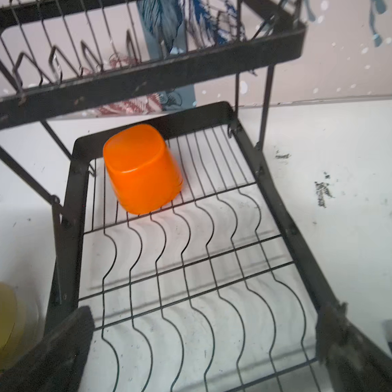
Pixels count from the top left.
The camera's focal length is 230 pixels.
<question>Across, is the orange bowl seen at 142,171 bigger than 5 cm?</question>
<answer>yes</answer>
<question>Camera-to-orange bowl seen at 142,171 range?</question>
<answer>29.7 cm</answer>
